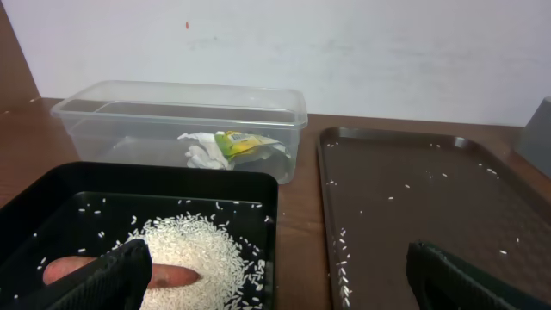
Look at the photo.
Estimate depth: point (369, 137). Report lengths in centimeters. That's 52.1 centimeters.
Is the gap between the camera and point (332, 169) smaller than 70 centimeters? yep
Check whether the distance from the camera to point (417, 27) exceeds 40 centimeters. yep
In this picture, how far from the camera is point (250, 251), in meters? 0.291 meters or so.
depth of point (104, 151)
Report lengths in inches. It's about 14.3 inches away.
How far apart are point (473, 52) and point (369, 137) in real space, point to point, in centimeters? Close to 26.8 centimeters.
